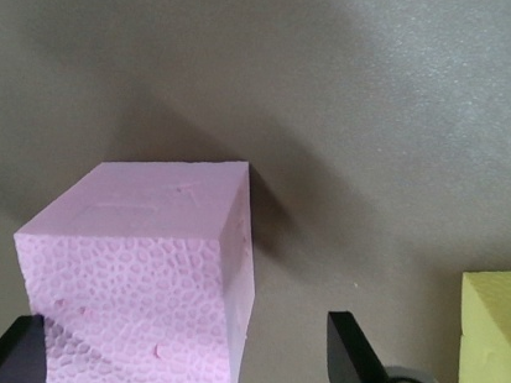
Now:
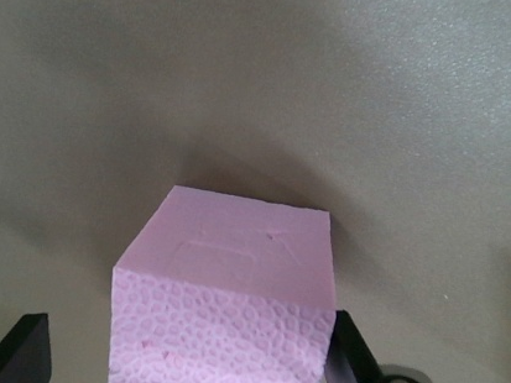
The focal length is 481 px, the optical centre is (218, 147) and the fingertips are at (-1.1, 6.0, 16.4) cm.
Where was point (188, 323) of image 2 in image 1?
[92, 275]
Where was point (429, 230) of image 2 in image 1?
[343, 221]
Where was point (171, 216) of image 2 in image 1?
[86, 187]
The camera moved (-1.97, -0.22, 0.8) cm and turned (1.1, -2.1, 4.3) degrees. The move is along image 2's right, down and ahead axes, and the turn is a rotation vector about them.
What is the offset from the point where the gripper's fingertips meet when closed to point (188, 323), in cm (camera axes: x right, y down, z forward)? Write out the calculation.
Match in image 1: (92, 275)
Lens distortion: small
Corrected for the turn = (92, 275) rotated by (-1.1, 2.1, -4.3) degrees = (120, 292)
Shift in x = 120 - 188 = -68 px
Pixels from centre = 120 - 218 = -98 px
Depth = (focal length * move right - pixels from centre * move ahead) / shift = (481 * (-1.97) - (-98) * 0.8) / (-68) = (-947.57 - (-78.4)) / (-68) = -869.17 / (-68) = 12.8 cm
Right of the camera = (x - centre x) * depth / focal length = (188 - 218) * 12.8 / 481 = -0.8 cm
Down from the camera = (y - centre y) * depth / focal length = (323 - 147) * 12.8 / 481 = 4.7 cm
Offset = (right, down, depth) - fingertips = (-0.8, 4.7, 12.8) - (-1.1, 6.0, 16.4) = (0.3, -1.3, -3.6) cm
Between the fingers? maybe
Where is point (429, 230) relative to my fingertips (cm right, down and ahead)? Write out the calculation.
Match in image 1: (343, 221)
Lens distortion: small
Corrected for the turn = (343, 221) rotated by (-1.1, 2.1, -4.3) degrees = (368, 221)
Shift in x = 368 - 429 = -61 px
Pixels from centre = 368 - 218 = 150 px
Depth = (focal length * move right - pixels from centre * move ahead) / shift = (481 * (-1.97) - 150 * 0.8) / (-61) = (-947.57 - 120) / (-61) = -1067.57 / (-61) = 17.5 cm
Right of the camera = (x - centre x) * depth / focal length = (429 - 218) * 17.5 / 481 = 7.7 cm
Down from the camera = (y - centre y) * depth / focal length = (230 - 147) * 17.5 / 481 = 3.0 cm
Offset = (right, down, depth) - fingertips = (7.7, 3.0, 17.5) - (-1.1, 6.0, 16.4) = (8.8, -3.0, 1.1) cm
Between the fingers? no
